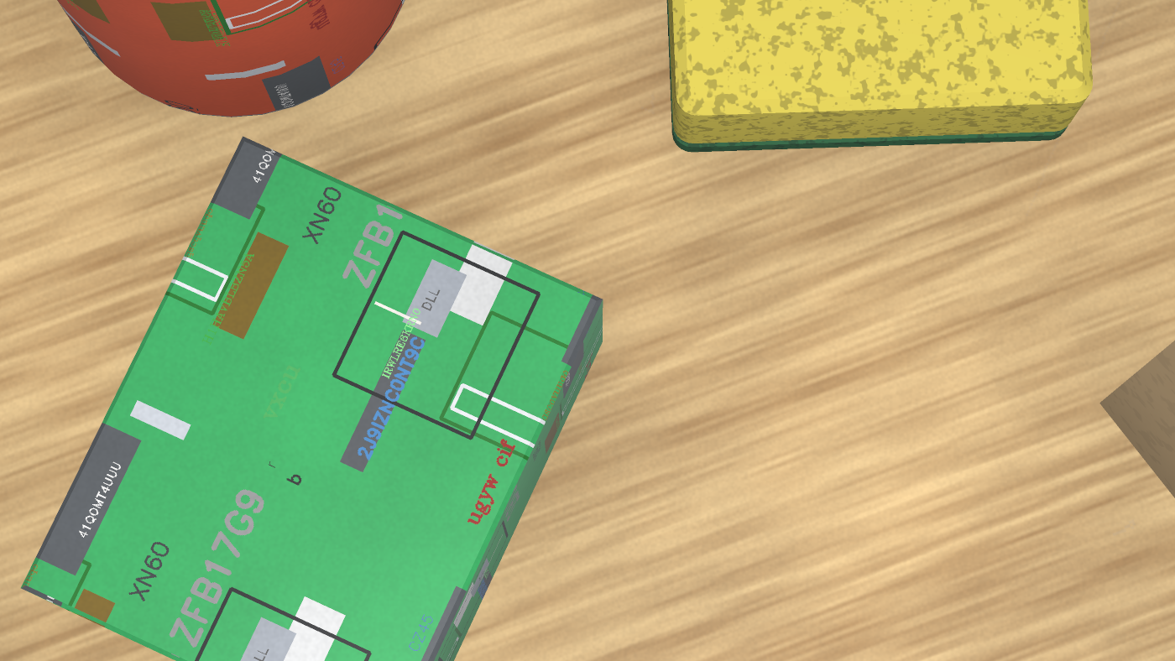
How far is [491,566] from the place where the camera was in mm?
509

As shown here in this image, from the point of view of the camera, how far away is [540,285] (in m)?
0.487

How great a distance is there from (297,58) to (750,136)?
3.22 inches

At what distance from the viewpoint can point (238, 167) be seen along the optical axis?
49.0 cm

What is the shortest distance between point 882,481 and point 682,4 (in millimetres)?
92

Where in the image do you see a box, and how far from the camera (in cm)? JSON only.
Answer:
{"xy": [319, 432], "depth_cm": 48.3}

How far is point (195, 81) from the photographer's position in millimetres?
510

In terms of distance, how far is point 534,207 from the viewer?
1.758 feet

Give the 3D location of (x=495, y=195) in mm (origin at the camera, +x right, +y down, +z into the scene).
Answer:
(-17, -24, 536)

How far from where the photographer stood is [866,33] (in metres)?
0.509

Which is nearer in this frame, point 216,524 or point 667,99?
point 216,524

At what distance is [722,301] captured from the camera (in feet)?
1.748

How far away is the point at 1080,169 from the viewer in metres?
0.537

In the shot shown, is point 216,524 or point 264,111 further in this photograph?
point 264,111

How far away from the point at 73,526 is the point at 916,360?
0.154 meters

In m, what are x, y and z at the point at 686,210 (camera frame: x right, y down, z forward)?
(0.018, -0.022, 0.536)

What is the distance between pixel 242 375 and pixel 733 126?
0.323 feet
